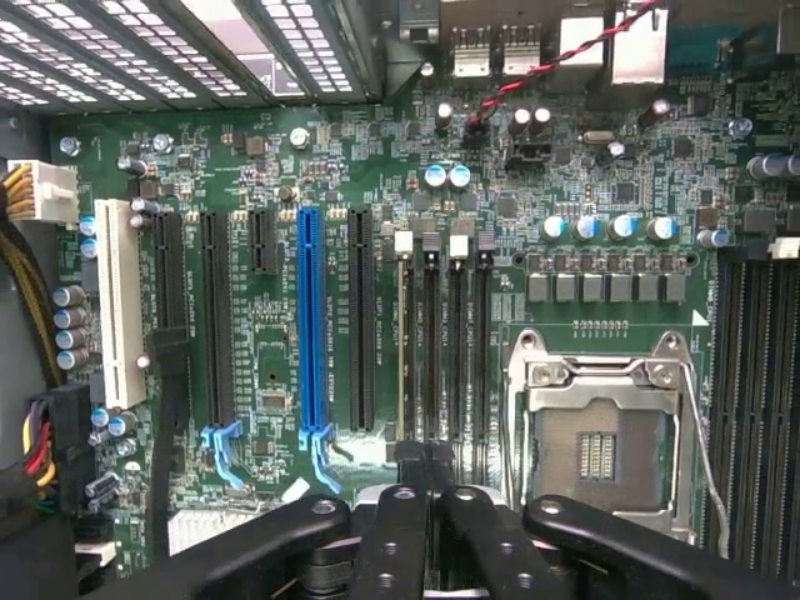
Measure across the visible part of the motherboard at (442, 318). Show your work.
True size ≈ 26.5 cm
Endpoints: (83, 340), (717, 302)
Apparent size = √((717 - 83)² + (340 - 302)²) = 635 px
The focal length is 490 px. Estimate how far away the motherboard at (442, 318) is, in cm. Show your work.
Distance = focal length × true size / apparent size = 490 × 26.5 / 635 = 20.4 cm
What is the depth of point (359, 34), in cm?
14.6
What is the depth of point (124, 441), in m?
0.22
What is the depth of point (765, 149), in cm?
18.6
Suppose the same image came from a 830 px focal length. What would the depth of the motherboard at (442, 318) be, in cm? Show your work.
Distance = focal length × true size / apparent size = 830 × 26.5 / 635 = 34.6 cm
